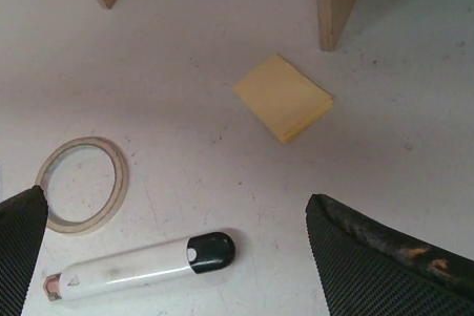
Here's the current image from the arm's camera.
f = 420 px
**Determine the physical width of the white-and-black marker pen near (141, 265).
[A] 0.7cm
[B] 1.4cm
[C] 2.8cm
[D] 5.7cm**
C

**How far does the camera sit from the white-and-black marker pen near (141, 265)?
[A] 20.2cm
[B] 31.7cm**
B

